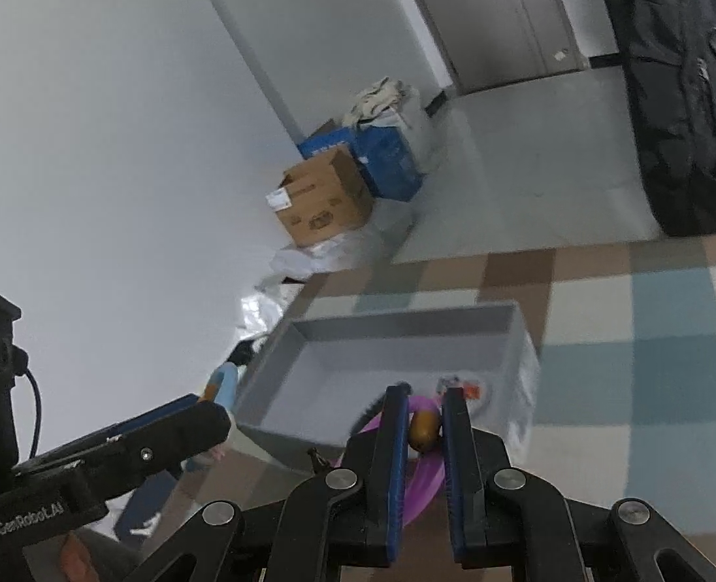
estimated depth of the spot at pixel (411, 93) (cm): 150
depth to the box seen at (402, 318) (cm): 26
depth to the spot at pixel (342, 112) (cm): 165
